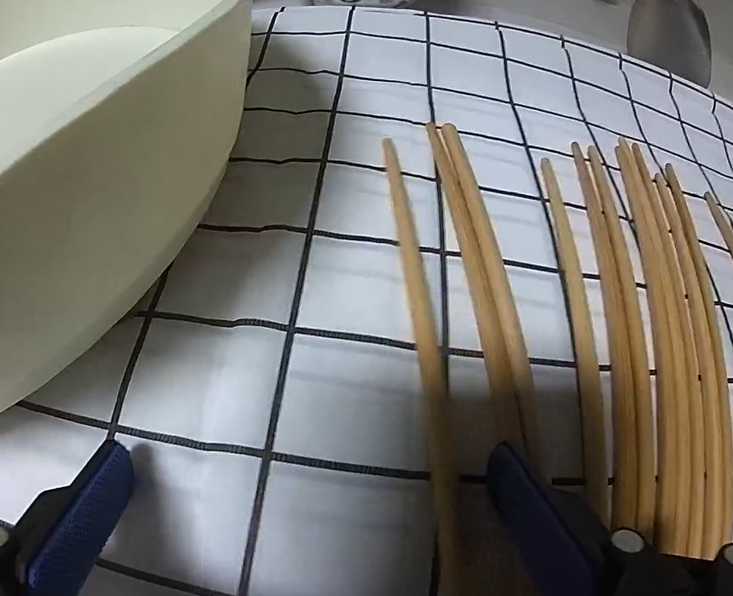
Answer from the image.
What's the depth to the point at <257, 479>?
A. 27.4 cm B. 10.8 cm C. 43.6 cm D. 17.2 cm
B. 10.8 cm
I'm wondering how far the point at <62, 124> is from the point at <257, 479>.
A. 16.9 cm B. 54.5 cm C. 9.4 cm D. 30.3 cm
C. 9.4 cm
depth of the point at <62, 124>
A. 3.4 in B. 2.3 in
B. 2.3 in
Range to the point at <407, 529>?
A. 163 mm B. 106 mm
B. 106 mm
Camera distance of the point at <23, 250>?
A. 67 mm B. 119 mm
A. 67 mm
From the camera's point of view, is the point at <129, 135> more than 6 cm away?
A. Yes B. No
A. Yes
